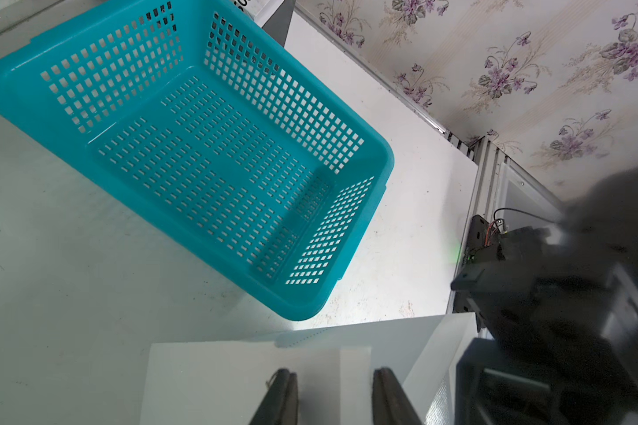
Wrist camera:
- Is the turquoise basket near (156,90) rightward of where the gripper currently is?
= nope
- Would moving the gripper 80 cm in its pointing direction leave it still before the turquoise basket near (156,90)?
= nope
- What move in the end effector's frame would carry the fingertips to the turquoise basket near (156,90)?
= left 24.6 cm; up 4.6 cm; forward 37.0 cm
